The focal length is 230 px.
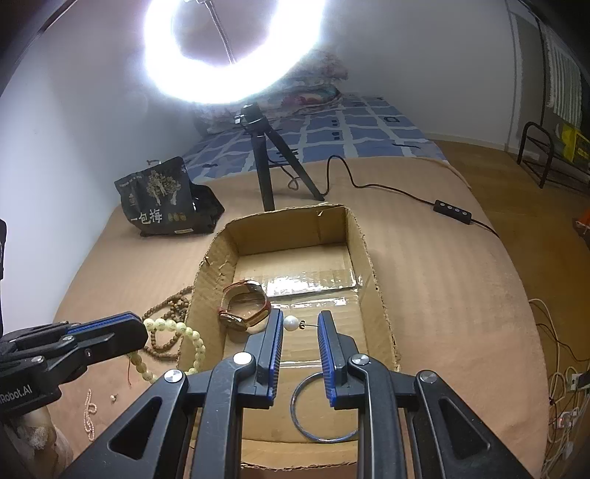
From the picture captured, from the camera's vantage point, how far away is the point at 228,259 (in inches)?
11.43

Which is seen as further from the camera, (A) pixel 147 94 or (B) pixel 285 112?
(B) pixel 285 112

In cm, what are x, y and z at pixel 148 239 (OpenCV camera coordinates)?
(-32.9, -3.6, 42.5)

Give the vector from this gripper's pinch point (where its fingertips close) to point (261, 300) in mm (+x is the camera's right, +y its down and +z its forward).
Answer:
(-43, 15, 132)

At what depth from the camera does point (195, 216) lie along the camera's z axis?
359mm

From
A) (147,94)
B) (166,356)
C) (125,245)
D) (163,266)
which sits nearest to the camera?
(166,356)

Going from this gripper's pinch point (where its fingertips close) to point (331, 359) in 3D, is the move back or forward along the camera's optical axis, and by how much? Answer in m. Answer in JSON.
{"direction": "back", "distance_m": 0.048}

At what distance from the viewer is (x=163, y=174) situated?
32.3 cm

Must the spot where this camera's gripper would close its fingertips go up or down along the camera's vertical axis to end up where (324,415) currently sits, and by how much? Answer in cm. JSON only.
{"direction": "down", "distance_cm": 10.5}

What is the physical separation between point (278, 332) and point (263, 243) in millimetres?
217

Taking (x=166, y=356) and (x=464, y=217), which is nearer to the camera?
(x=166, y=356)

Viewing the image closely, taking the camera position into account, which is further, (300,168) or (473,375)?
(300,168)

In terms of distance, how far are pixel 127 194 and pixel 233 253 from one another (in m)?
0.313

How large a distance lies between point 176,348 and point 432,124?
1815 millimetres

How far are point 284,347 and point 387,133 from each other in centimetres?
70.5

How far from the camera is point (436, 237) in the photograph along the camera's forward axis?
11.18 inches

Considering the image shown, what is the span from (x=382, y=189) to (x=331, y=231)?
0.168 meters

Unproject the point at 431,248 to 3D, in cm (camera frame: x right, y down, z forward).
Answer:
(18.6, -1.1, 27.3)

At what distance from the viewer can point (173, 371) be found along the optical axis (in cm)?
6.6

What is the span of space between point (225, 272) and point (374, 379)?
243mm

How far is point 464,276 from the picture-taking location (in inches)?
9.12

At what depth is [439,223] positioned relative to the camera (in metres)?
0.300

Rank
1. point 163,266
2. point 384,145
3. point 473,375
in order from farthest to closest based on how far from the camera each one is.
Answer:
point 384,145, point 163,266, point 473,375

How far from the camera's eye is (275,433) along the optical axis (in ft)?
0.521

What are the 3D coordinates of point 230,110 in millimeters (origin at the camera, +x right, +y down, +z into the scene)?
(-323, -704, 896)

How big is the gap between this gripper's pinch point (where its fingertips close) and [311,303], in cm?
12.3

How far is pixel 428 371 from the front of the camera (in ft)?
0.218
